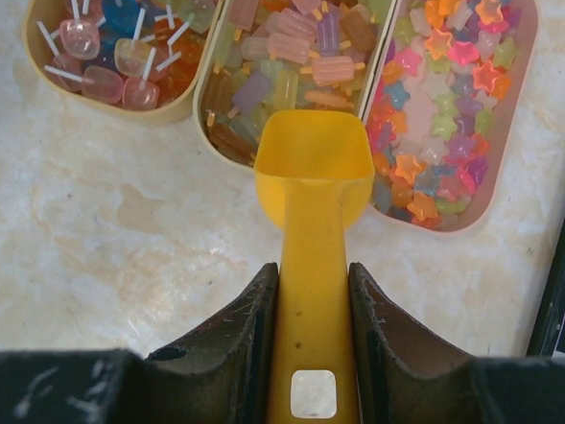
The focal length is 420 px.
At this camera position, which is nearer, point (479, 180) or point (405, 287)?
point (479, 180)

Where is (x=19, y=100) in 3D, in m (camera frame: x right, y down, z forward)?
(-0.173, -0.074, 0.294)

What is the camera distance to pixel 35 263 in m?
0.294

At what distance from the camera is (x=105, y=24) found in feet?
0.875

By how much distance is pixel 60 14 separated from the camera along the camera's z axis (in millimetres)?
265

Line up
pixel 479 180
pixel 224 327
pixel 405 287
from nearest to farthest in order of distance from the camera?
pixel 224 327 → pixel 479 180 → pixel 405 287

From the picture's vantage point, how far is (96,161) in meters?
0.296

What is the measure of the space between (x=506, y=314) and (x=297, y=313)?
10.24 inches

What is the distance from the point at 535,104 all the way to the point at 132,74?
0.970 ft

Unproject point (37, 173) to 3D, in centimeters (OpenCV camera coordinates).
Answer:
(-16.2, -2.6, 29.4)

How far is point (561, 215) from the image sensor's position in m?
0.309

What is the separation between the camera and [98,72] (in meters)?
0.263

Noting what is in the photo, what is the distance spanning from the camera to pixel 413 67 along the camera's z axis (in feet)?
0.967

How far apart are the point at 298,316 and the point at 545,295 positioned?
271 mm

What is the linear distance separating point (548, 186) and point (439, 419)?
33.0cm

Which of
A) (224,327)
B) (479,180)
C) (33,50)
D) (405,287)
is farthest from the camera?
(405,287)

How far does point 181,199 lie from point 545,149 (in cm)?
28.2

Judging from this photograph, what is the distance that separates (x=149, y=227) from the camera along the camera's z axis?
29.7cm

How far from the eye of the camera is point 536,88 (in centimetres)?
30.9

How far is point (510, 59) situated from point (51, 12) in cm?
29.9

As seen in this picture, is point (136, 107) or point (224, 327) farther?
point (136, 107)

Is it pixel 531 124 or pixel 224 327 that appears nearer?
pixel 224 327

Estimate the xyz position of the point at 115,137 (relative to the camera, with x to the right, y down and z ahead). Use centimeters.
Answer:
(-11.3, -5.1, 29.6)
